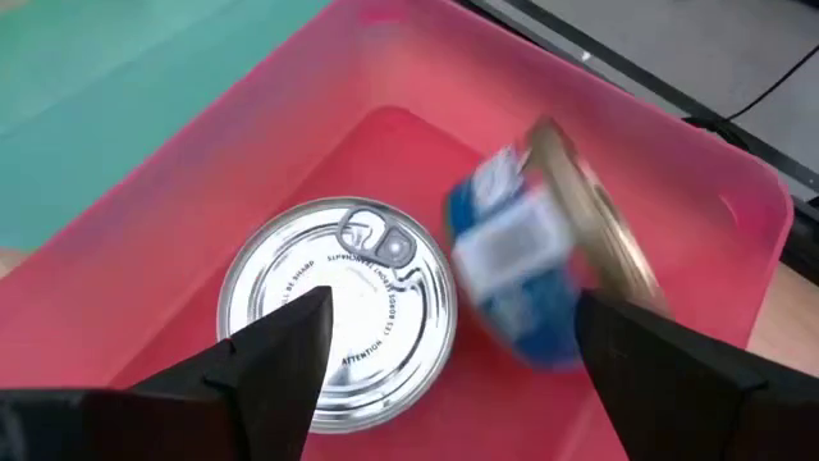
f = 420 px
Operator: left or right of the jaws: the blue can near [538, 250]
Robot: Relative to the gripper, the blue can near [538, 250] is on the right.
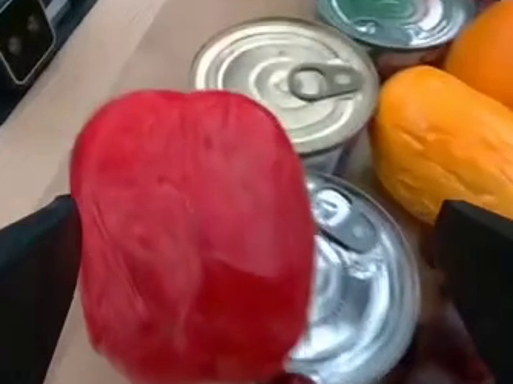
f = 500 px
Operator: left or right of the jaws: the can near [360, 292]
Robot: Relative to the gripper, the can near [360, 292] is on the right.
